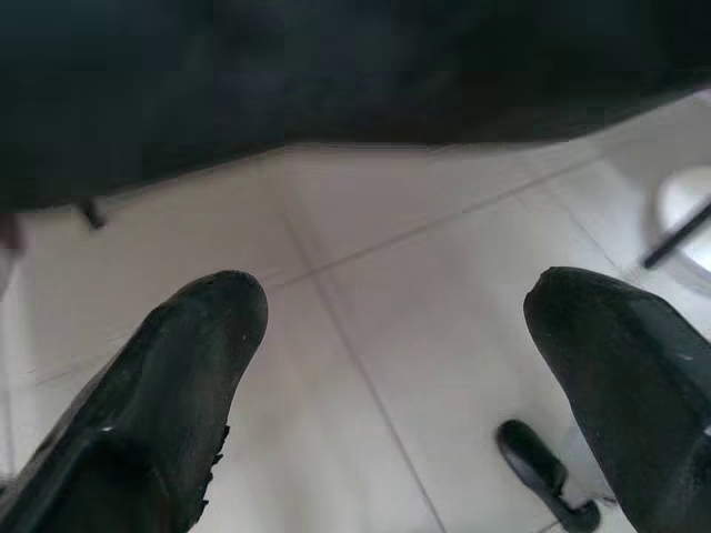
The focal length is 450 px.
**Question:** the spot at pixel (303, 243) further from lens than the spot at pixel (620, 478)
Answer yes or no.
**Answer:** yes

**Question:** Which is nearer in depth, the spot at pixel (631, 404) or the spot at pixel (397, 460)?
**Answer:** the spot at pixel (631, 404)

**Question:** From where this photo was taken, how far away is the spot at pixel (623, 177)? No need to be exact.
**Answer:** 90 cm

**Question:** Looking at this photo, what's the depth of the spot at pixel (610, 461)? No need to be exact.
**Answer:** 7 cm

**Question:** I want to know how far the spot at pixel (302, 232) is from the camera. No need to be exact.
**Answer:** 85 cm

